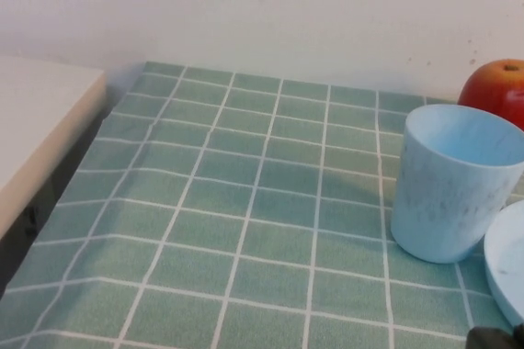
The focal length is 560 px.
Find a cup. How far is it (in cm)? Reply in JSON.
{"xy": [457, 185], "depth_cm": 33.4}
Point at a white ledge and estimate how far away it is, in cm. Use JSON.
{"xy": [37, 129], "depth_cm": 45.8}
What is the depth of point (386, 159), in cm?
49.2
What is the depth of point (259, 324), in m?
0.320
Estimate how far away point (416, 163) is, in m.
0.344
